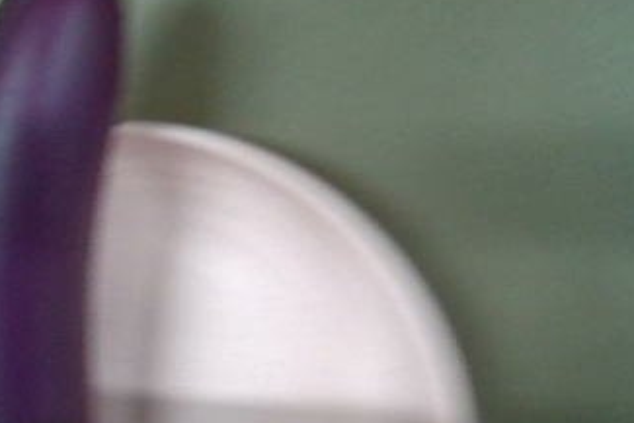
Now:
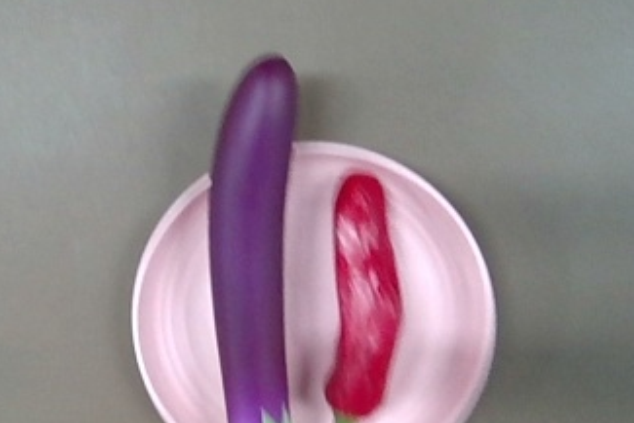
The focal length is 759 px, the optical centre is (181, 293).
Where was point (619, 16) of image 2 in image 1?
out of view
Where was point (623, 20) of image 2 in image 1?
out of view
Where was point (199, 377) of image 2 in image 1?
out of view
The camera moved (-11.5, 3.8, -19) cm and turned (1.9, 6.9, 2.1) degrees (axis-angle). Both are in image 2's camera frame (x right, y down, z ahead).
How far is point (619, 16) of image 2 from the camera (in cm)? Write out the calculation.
Same point in image 1: out of view, so can't triangulate
Depth by eye ≈ 39.6 cm
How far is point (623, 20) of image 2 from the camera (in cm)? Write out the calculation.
Same point in image 1: out of view, so can't triangulate
Depth by eye ≈ 39.6 cm
